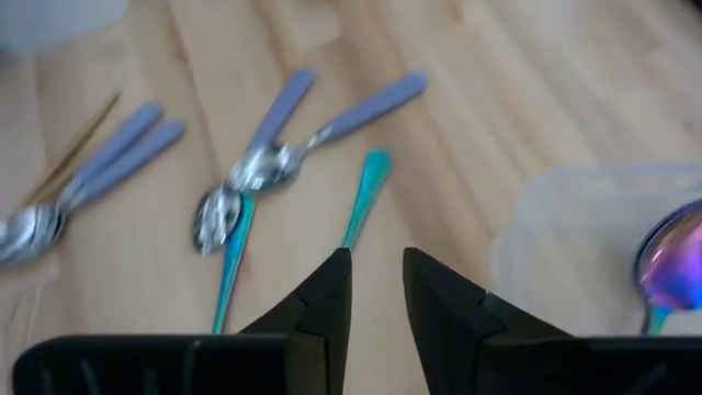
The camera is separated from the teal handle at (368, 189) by 25.5 cm.
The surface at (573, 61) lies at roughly 26.9 cm from the camera.
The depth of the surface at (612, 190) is 23.7 cm.
